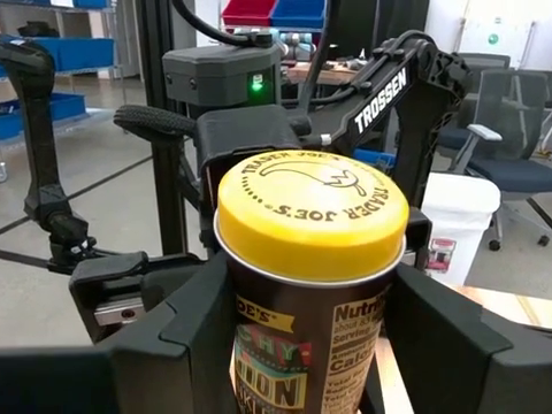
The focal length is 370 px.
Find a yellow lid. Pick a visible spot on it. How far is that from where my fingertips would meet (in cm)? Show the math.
Where the fingertips would meet: at (312, 274), depth ≈ 10.9 cm
Yellow lid: at (314, 211), depth ≈ 8.1 cm
Ahead = object depth − fingertip depth = 8.1 − 10.9 = -2.8 cm
Right of the fingertips ≈ -0.2 cm
Down from the fingertips ≈ -1.8 cm
Straight-line distance = √(ahead² + right² + down²) = √((-2.8)² + (-0.2)² + (-1.8)²) = 3.3 cm
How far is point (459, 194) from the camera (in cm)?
156.7
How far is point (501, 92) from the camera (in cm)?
267.0
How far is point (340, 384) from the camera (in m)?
0.10
